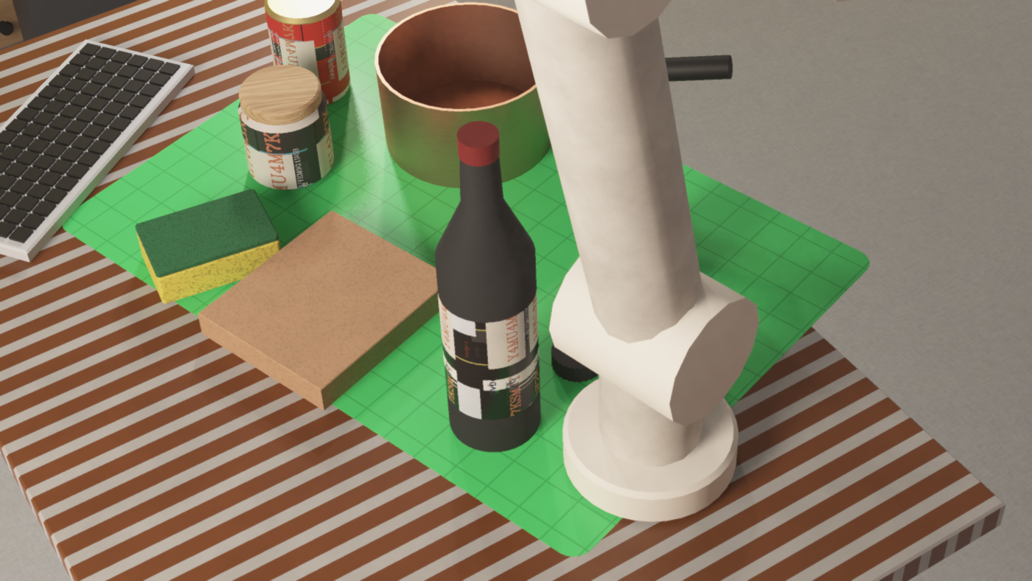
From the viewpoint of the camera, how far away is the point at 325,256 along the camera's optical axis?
1.534 metres

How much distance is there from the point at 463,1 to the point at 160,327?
1957 millimetres

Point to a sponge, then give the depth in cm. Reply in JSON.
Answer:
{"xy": [207, 245], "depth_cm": 153.2}

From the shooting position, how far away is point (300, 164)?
5.296ft

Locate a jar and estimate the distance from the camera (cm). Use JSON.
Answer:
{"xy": [285, 127], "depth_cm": 158.5}

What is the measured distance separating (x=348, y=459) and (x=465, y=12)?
0.510 metres

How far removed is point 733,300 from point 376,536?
1.114ft

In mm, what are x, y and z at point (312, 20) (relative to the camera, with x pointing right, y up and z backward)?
(-195, 259, -1653)

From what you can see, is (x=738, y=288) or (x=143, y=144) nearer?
(x=738, y=288)

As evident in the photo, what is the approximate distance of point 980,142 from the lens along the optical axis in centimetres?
301.2

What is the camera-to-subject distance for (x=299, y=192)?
64.49 inches

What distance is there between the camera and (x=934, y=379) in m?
2.619

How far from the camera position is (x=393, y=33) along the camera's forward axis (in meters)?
1.661

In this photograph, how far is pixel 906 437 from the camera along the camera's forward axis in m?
1.398

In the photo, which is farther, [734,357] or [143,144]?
[143,144]

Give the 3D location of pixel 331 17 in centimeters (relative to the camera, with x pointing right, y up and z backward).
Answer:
(-17.8, 26.3, -166.4)

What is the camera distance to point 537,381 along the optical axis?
1378 mm

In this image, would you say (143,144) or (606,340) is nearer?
(606,340)

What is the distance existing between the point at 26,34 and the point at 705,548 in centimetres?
212.6
